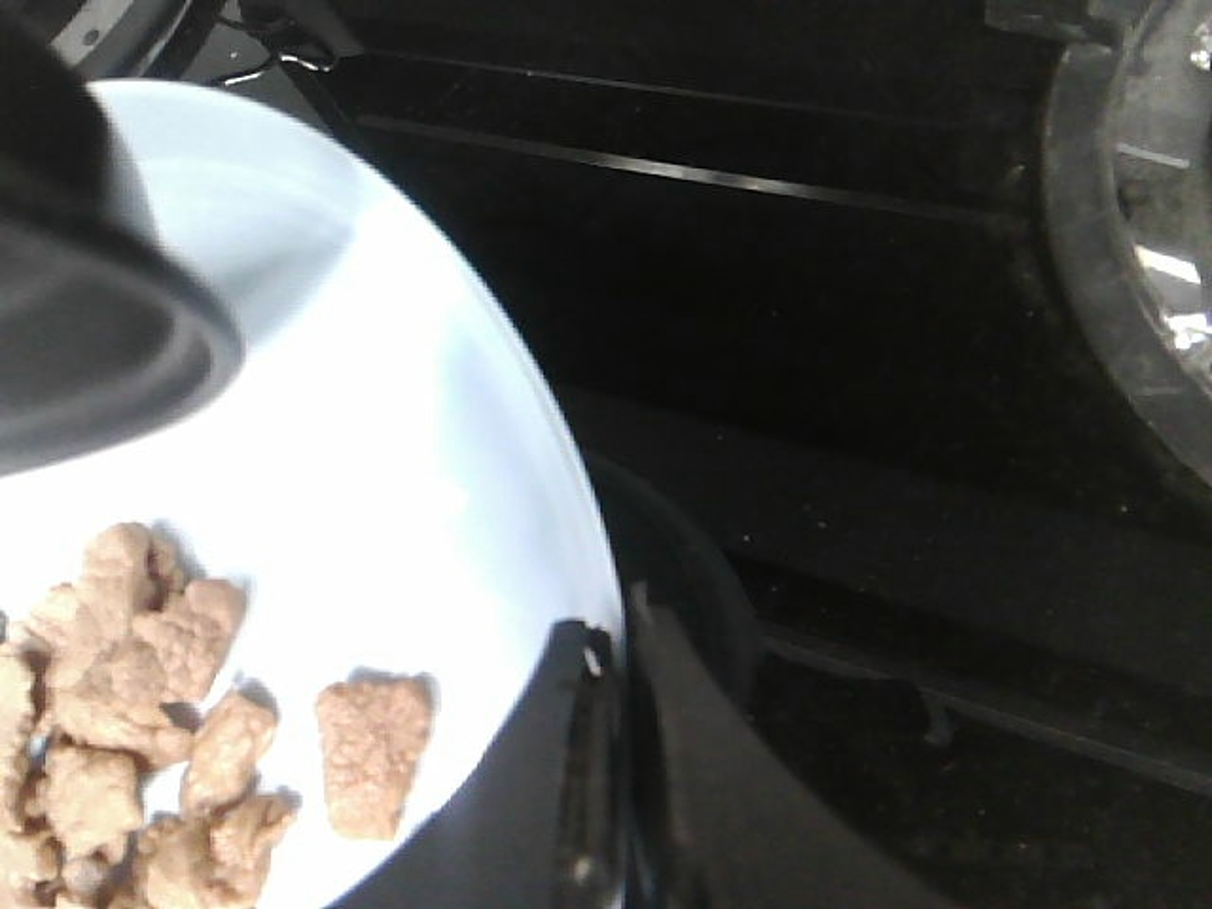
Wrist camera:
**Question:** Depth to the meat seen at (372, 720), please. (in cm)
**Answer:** 13.7

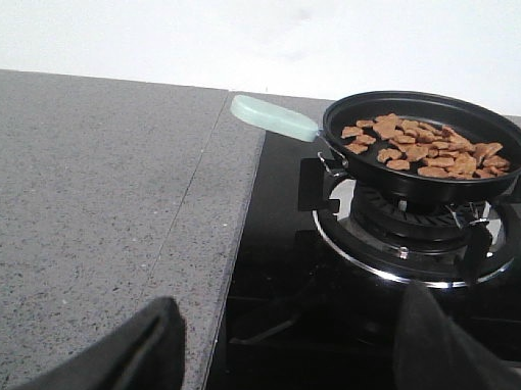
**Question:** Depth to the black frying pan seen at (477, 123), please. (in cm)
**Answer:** 44.7

